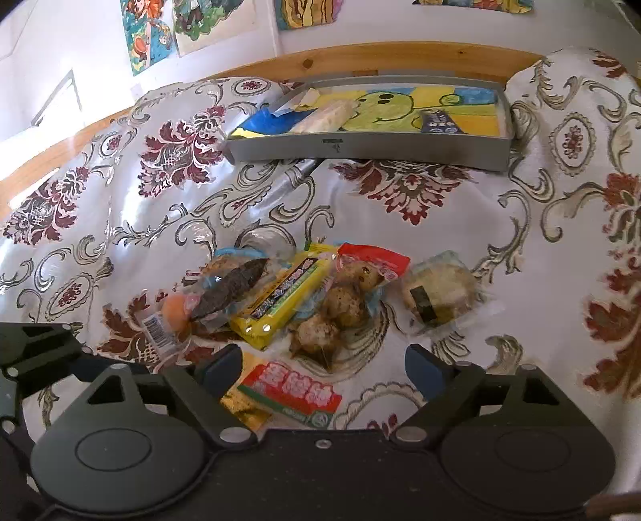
<question>What distance is the pale cake near (439, 298) from the camera at?</question>
<answer>17.6 centimetres</answer>
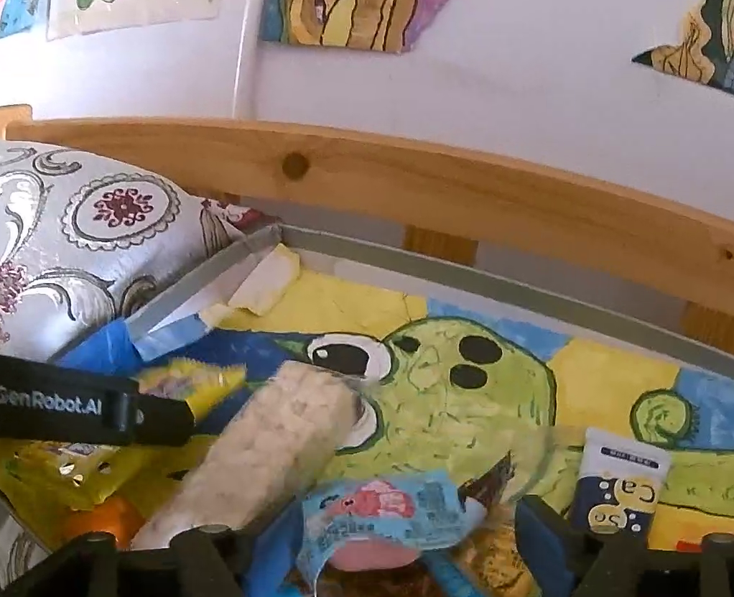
<question>What distance is pixel (397, 464) from the camera at?</question>
<answer>22.6 centimetres</answer>
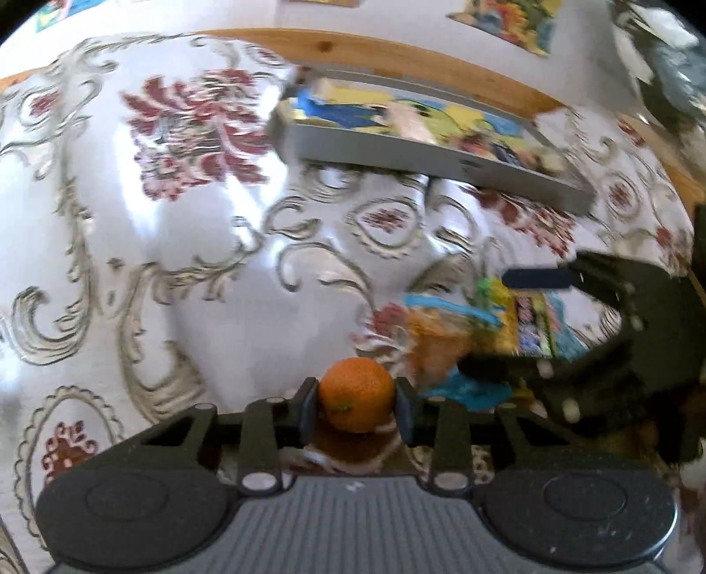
<question>What distance is the orange near (356, 394) from the camera at?</question>
<answer>13.3 centimetres</answer>
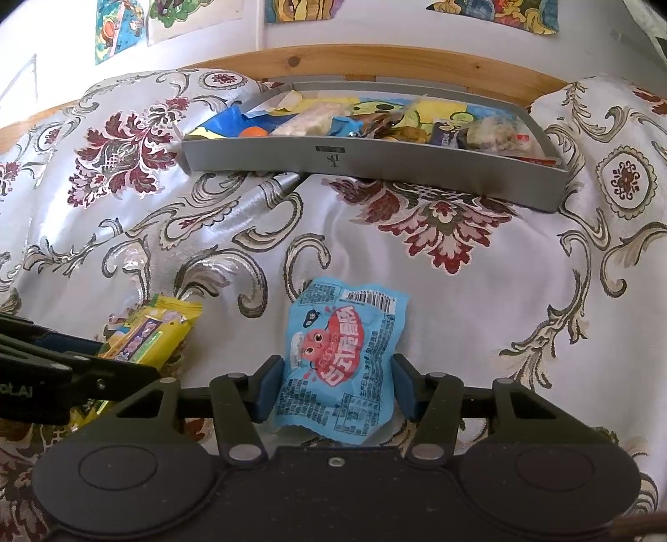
<question>What distance is the yellow packet near (154, 329) from the camera at?</question>
<answer>14.8 centimetres</answer>
